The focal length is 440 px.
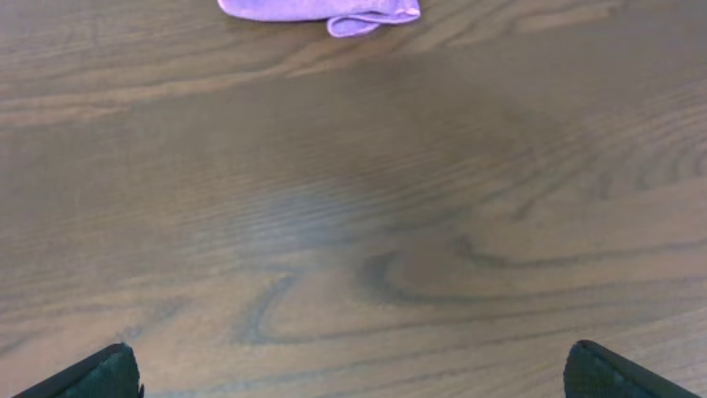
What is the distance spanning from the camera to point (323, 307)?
0.315 metres

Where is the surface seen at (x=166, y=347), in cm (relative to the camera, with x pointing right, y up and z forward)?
(-13.1, -10.3, 30.1)

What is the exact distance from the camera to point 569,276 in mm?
329

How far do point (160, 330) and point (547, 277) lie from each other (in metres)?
0.284

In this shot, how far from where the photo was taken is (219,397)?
288 mm

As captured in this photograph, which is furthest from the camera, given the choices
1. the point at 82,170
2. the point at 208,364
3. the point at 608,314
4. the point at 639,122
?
the point at 639,122

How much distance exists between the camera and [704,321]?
1.042 feet

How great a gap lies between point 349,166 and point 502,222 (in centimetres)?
12.9

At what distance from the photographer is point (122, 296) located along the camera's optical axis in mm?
314

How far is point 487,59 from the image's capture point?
1.348ft

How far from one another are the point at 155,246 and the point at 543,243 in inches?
11.67

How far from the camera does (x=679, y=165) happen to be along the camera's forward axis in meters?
0.369

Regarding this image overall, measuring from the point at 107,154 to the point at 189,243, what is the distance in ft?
0.363

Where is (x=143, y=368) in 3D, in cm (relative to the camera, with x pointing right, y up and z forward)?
(-14.5, -11.7, 29.4)

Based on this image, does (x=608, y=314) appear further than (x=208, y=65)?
No

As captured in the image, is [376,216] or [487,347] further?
[376,216]

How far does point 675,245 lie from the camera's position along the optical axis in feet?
1.119

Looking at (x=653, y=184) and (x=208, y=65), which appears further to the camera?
(x=208, y=65)

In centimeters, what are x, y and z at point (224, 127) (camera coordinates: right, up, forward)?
(-11.0, 6.1, 37.5)

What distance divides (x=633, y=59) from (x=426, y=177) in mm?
236

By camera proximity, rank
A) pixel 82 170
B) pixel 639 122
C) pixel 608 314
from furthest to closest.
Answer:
pixel 639 122
pixel 82 170
pixel 608 314

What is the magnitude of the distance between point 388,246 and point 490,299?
83mm

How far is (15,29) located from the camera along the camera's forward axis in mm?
416
